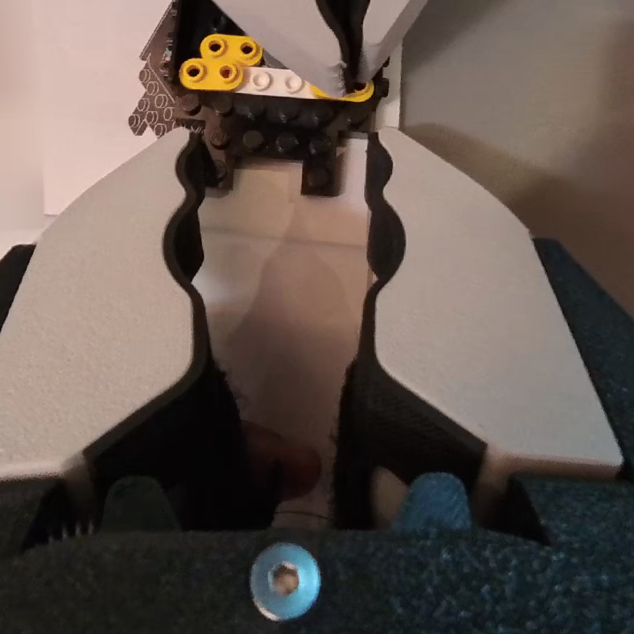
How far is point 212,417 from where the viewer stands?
14.2 centimetres

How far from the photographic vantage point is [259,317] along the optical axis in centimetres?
14.4

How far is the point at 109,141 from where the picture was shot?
0.142m

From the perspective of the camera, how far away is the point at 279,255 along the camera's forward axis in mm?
144

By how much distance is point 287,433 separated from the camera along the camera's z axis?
14.5cm

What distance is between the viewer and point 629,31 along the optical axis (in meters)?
0.149

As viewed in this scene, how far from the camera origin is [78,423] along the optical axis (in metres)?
0.070

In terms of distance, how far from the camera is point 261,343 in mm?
144

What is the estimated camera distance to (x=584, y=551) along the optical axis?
6.3 centimetres
